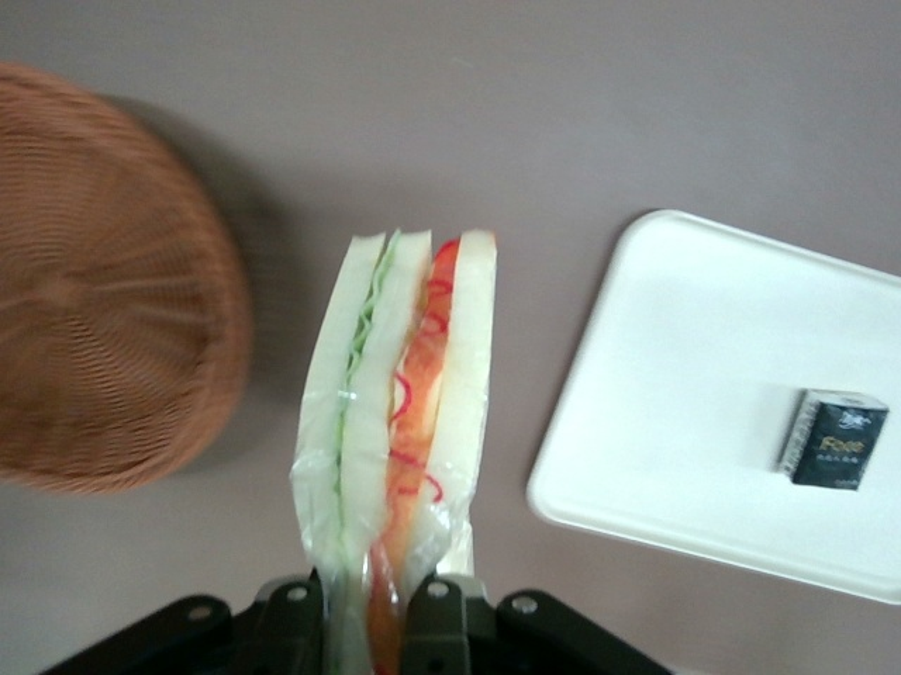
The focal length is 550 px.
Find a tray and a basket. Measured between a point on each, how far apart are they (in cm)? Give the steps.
Tray: at (676, 408), depth ~ 43.2 cm
Basket: at (99, 296), depth ~ 39.2 cm
Gap in the image plane ~ 44.2 cm
Depth gap = 43.2 - 39.2 = 4.0 cm
Total distance = sqrt(gap in the image plane**2 + depth gap**2) = sqrt(44.2**2 + 4.0**2) = 44.4 cm
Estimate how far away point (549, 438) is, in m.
0.441
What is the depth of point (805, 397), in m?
0.427
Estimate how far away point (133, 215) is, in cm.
37.1
